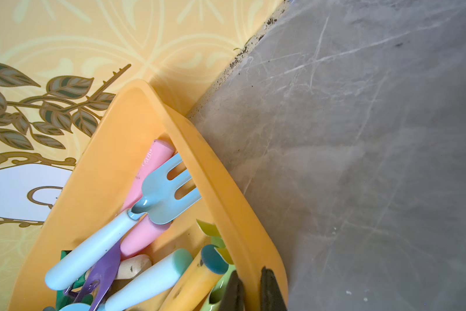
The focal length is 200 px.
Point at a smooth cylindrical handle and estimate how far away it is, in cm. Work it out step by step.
Position in the image: (72, 266)
Edge pixels: (48, 287), (129, 217)
Apparent span = √((129 - 48)² + (287 - 217)²) = 107 px
True span ≈ 10.2 cm
Depth = focal length · true span / apparent span = 200 · 10.2 / 107 = 19.1 cm
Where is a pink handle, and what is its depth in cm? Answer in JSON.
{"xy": [144, 233], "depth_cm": 20.1}
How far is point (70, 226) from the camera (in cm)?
24.8
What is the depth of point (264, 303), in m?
0.072
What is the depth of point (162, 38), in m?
0.221
